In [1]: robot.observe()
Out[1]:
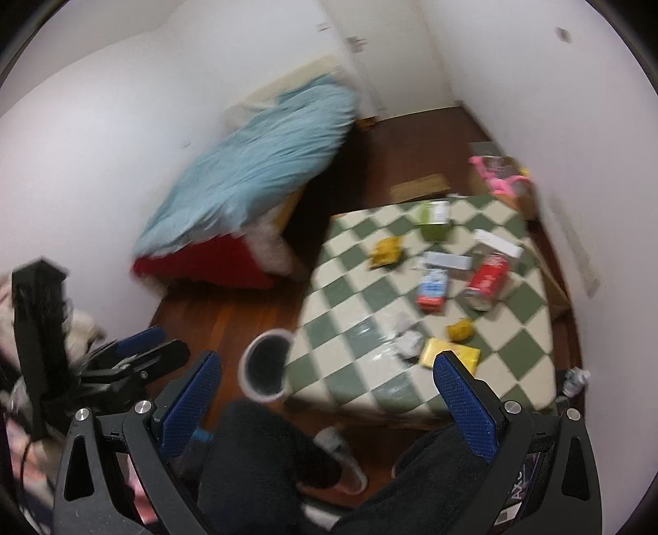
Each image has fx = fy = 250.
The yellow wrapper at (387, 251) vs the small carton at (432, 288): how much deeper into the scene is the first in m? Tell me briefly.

Around 0.094 m, I think.

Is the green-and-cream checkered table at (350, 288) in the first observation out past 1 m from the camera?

nope

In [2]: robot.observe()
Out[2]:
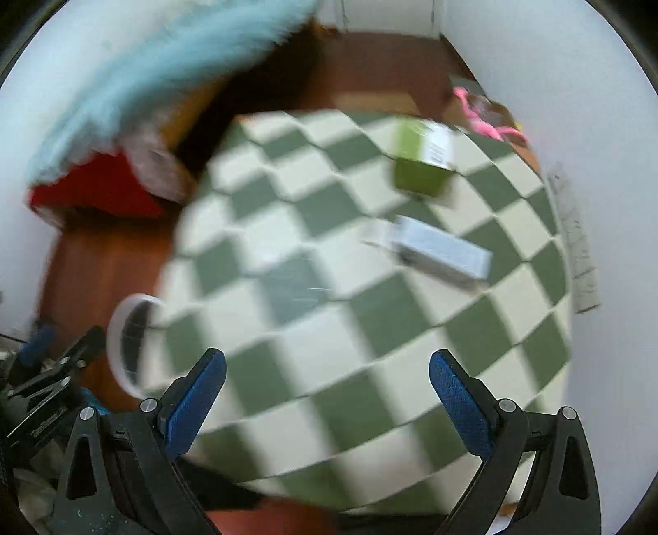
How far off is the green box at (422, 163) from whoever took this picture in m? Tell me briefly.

It's about 0.237 m away.

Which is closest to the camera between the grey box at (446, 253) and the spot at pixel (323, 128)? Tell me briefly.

The nearer one is the grey box at (446, 253).

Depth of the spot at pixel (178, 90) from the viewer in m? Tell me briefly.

It's about 0.446 m away.

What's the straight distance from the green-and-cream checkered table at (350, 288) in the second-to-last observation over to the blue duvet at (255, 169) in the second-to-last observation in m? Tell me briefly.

Best guess: 0.798 m.

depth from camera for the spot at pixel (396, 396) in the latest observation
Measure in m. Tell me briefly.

I'd estimate 0.222 m.

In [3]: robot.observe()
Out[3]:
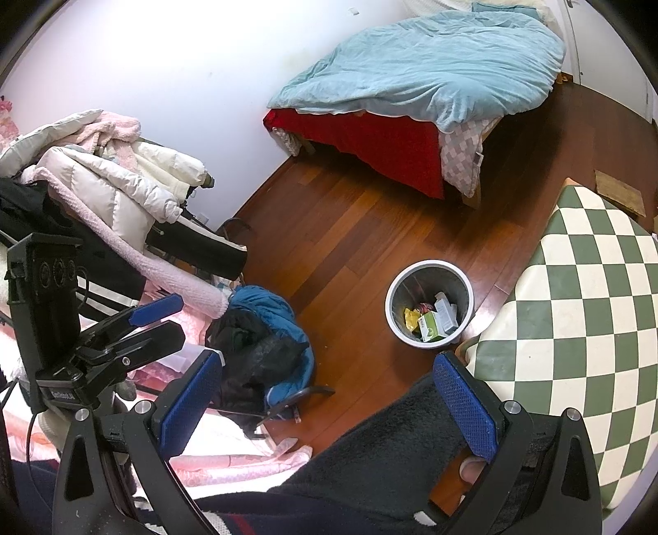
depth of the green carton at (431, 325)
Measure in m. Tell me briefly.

0.682 m, roughly.

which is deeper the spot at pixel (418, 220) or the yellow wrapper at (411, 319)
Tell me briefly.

The spot at pixel (418, 220), it's more distant.

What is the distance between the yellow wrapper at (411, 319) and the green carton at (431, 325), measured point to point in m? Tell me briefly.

About 0.070 m.

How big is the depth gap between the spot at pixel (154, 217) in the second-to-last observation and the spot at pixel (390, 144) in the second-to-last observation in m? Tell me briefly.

About 0.563 m.

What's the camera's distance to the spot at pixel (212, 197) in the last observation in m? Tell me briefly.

Estimated at 1.679 m.

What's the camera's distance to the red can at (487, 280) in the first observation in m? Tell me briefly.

0.386 m from the camera.

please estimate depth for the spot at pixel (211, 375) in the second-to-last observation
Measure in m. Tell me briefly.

Roughly 0.097 m from the viewpoint.

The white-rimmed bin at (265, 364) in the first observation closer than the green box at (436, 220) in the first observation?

nope

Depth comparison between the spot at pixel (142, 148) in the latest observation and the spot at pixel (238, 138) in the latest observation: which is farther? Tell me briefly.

The spot at pixel (238, 138) in the latest observation, by depth.

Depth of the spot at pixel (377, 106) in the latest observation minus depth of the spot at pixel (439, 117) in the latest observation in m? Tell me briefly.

Around 0.185 m deeper.

